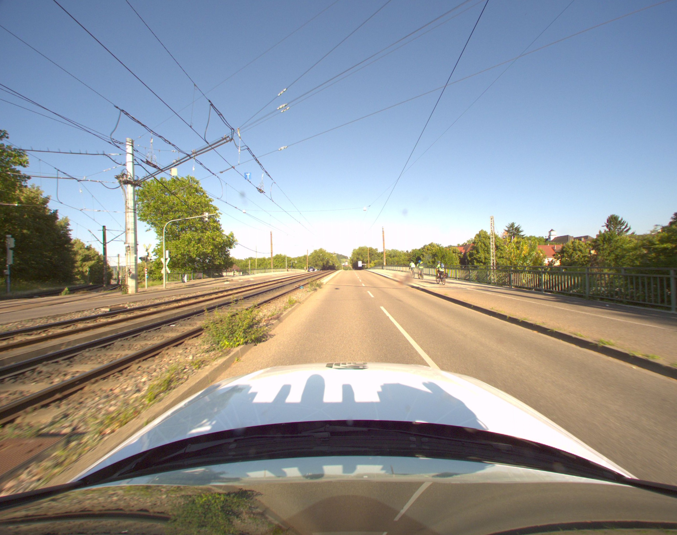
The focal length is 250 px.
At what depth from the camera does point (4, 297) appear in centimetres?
1792

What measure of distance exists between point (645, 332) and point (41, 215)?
44326 mm

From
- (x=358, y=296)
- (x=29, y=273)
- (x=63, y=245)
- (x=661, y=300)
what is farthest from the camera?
(x=63, y=245)

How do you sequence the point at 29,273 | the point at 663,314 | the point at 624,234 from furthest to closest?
the point at 29,273 → the point at 624,234 → the point at 663,314

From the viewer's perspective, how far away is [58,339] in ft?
17.3

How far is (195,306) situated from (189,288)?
557 inches

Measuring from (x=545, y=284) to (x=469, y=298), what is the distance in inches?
209

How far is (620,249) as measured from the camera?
29.6ft

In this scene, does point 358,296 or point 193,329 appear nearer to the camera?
point 193,329

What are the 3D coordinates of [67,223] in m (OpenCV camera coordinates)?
(-38.67, -5.92, 35.54)

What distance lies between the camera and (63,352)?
14.6 ft

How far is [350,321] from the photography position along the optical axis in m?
7.04

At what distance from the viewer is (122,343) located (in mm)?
5367

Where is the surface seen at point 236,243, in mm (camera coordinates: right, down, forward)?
(-16770, -3467, 39751)

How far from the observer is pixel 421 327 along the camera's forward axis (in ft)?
20.4

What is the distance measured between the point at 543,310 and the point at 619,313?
1721 millimetres

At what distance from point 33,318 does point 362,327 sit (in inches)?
382

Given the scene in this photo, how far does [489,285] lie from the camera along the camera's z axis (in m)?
15.3

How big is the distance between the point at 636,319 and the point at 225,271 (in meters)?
44.7

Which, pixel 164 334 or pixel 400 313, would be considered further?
pixel 400 313

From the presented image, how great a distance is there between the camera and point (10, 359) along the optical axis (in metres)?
4.21

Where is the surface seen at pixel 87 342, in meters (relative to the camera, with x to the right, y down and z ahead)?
(-5.52, 1.63, 5.47)
